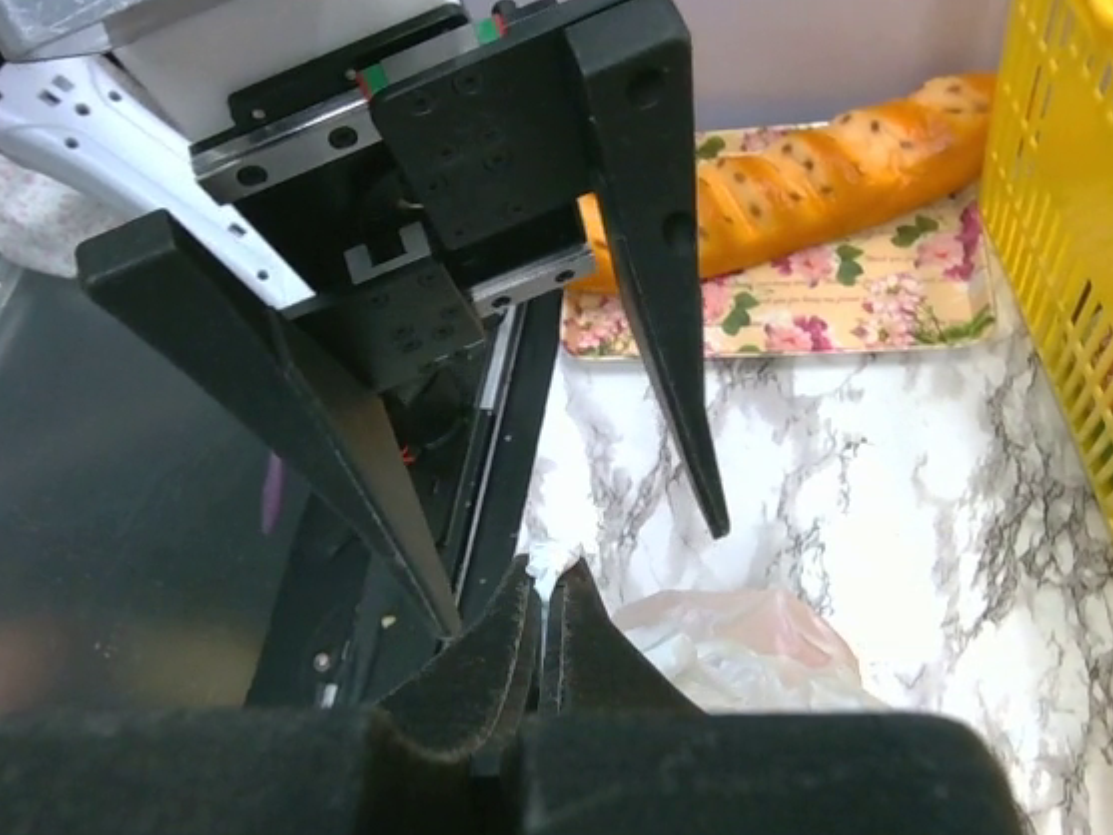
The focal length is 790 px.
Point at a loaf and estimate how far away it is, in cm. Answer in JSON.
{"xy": [834, 180], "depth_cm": 54.3}
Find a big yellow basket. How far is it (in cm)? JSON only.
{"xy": [1102, 170], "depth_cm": 37.3}
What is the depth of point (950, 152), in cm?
52.9
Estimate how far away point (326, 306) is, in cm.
19.1
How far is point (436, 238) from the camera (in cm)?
19.2
